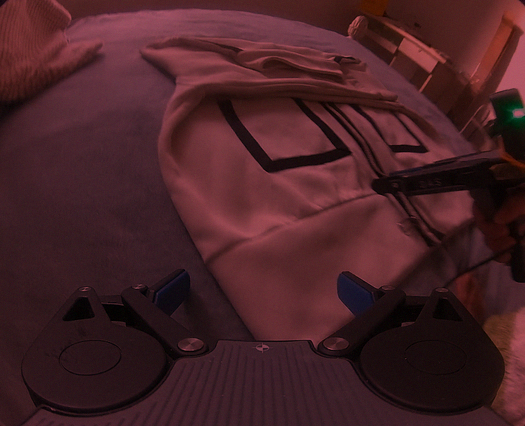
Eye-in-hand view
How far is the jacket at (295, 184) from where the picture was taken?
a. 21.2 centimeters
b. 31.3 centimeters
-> a.
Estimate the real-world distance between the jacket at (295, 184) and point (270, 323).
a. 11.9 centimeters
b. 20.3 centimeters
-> a.
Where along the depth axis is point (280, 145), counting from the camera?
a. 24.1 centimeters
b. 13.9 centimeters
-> a.
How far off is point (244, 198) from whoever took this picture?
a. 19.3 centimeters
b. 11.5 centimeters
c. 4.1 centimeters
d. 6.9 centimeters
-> a.
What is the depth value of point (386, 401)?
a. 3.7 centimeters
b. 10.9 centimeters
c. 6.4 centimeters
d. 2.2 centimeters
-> a.
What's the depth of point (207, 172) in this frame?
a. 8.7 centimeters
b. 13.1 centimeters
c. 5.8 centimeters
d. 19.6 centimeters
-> d.
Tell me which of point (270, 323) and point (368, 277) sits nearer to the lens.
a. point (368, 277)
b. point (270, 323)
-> b.
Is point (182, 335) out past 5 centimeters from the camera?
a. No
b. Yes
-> b.
